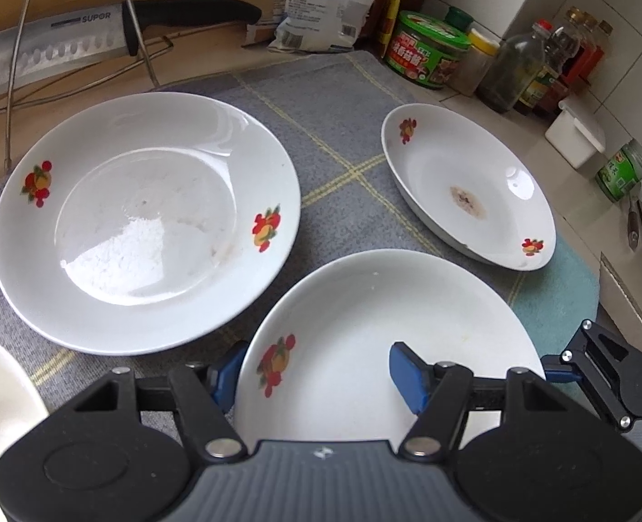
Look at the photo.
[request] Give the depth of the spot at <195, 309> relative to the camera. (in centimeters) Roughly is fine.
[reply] 15 cm
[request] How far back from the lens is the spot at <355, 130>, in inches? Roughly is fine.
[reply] 11 in
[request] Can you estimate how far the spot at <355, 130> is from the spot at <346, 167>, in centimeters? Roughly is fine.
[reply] 6 cm
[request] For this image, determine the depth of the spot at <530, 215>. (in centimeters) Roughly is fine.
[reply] 28 cm
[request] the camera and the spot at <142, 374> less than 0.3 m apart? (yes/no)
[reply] yes
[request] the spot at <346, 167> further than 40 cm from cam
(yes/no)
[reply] no
